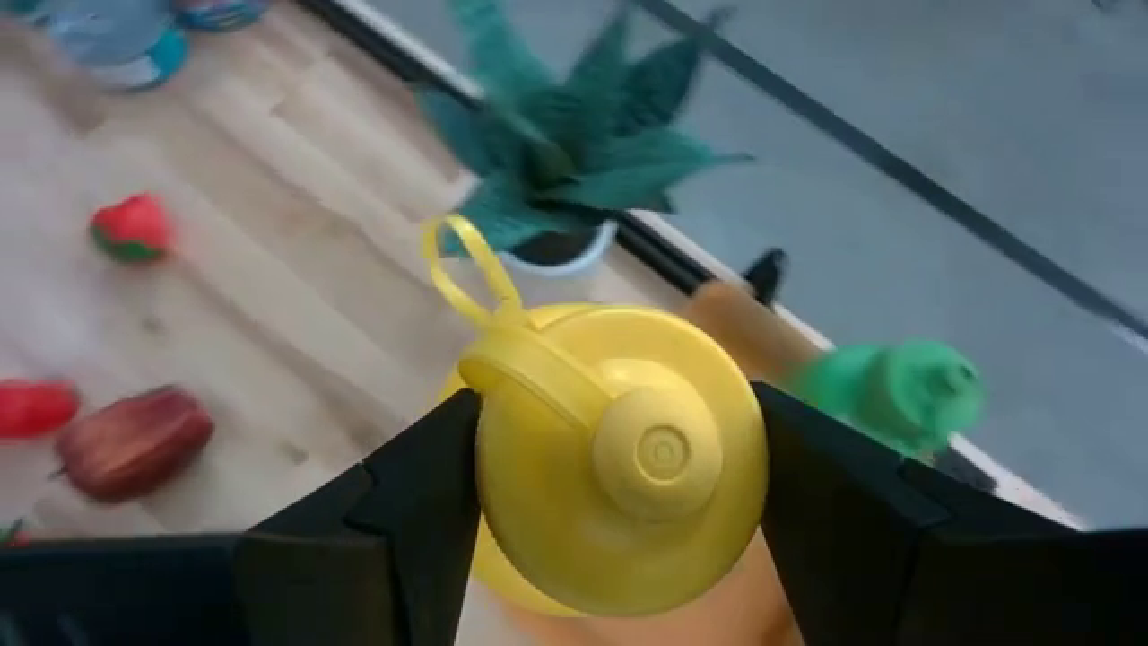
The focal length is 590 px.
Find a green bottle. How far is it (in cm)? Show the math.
Location: (903, 392)
Edge pixels: (835, 351), (968, 424)
Size in the image = √((968 − 835)² + (424 − 351)²) = 152 px
Actual size ≈ 7.3 cm
Depth = focal length × actual size / size in the image = 590 × 7.3 / 152 = 28.3 cm
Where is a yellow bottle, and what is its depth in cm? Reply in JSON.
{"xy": [619, 451], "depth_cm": 7.3}
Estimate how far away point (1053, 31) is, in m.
1.859
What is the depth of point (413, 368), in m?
0.430
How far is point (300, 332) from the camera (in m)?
0.430
